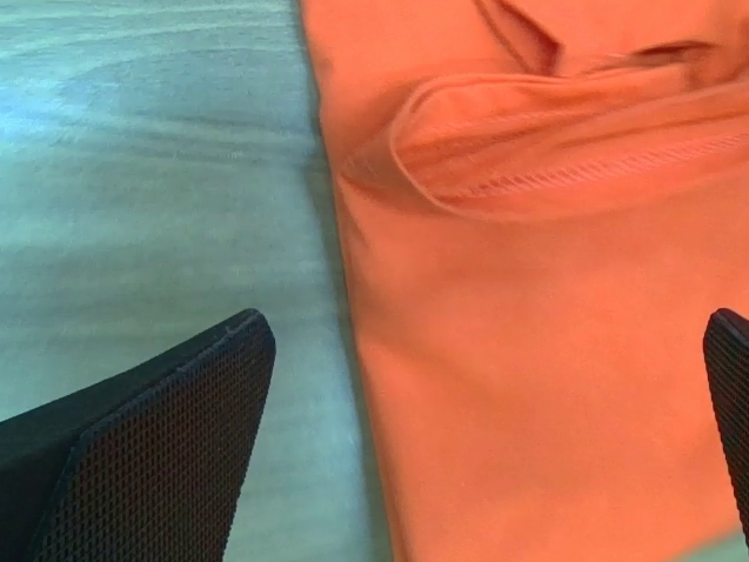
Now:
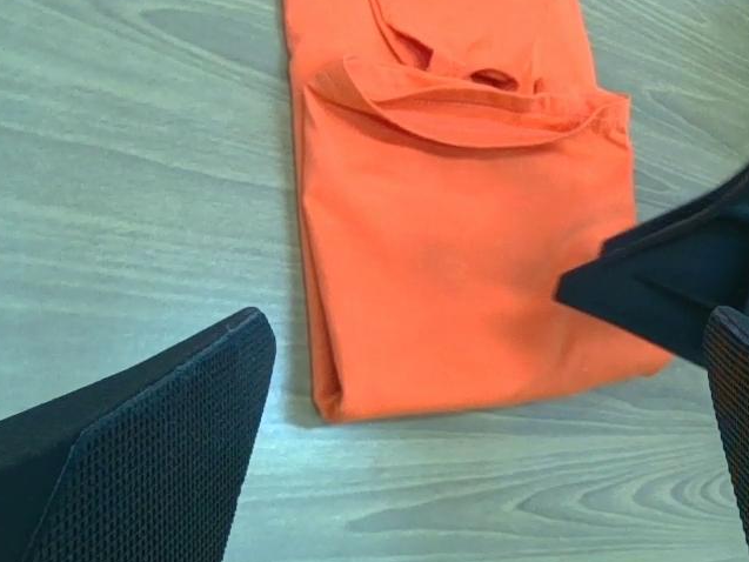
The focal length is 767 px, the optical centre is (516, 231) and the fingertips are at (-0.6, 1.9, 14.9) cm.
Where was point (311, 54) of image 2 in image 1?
[351, 91]
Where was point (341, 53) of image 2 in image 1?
[403, 75]
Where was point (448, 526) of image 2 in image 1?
out of view
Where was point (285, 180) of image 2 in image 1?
[333, 302]
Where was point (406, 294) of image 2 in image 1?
[521, 463]
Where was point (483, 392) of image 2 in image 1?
[640, 560]
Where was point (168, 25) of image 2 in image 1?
[107, 95]
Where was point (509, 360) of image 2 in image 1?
[683, 507]
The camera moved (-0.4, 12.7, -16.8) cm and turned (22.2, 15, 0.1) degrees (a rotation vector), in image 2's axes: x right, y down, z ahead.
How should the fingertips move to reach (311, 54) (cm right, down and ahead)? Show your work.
Same point in image 1: (351, 91)
Lens distortion: small
Without the rotation = (351, 91) rotated by (-22.2, -15, -0.1) degrees = (119, 395)
Disparity in y = 395 − 54 = 341 px
Pixels from centre = 395 − 231 = 164 px
Depth = (focal length × move down − pixels from centre × move ahead) / disparity = (767 × 12.7 − 164 × (-16.8)) / 341 = (9740.9 − (-2755.2)) / 341 = 12496.1 / 341 = 36.6 cm
Right of the camera = (x − centre x) × depth / focal length = (311 − 516) × 36.6 / 767 = -9.8 cm
Down from the camera = (y − centre y) × depth / focal length = (54 − 231) × 36.6 / 767 = -8.4 cm
Offset = (right, down, depth) − fingertips = (-9.8, -8.4, 36.6) − (-0.6, 1.9, 14.9) = (-9.2, -10.3, 21.7) cm
If I closed now, would that point be between the fingertips? no
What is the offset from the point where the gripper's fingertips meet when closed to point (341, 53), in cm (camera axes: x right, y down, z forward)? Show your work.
Same point in image 1: (403, 75)
Lens distortion: small
Without the rotation = (403, 75) rotated by (-22.2, -15, -0.1) degrees = (183, 378)
Disparity in y = 378 − 53 = 325 px
Pixels from centre = 378 − 231 = 147 px
Depth = (focal length × move down − pixels from centre × move ahead) / disparity = (767 × 12.7 − 147 × (-16.8)) / 325 = (9740.9 − (-2469.6)) / 325 = 12210.5 / 325 = 37.6 cm
Right of the camera = (x − centre x) × depth / focal length = (341 − 516) × 37.6 / 767 = -8.6 cm
Down from the camera = (y − centre y) × depth / focal length = (53 − 231) × 37.6 / 767 = -8.7 cm
Offset = (right, down, depth) − fingertips = (-8.6, -8.7, 37.6) − (-0.6, 1.9, 14.9) = (-8.0, -10.6, 22.7) cm
If I closed now, would that point be between the fingertips? no
